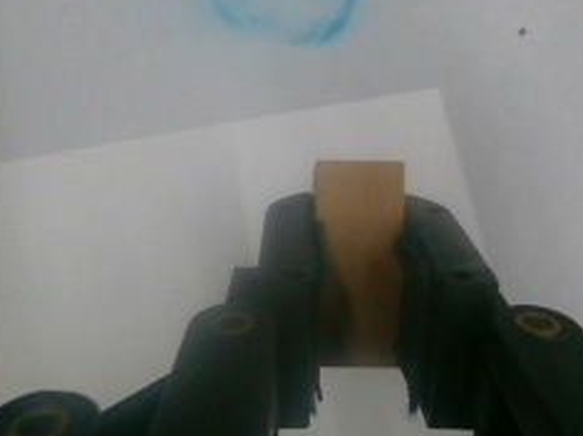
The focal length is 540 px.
In this image, the depth of point (78, 367) is roughly 6 inches.
The distance from the camera to the small wooden stamp block at pixel (356, 253) is 4 inches.
The straight-line distance between point (3, 370) and point (348, 328) is 4 inches.
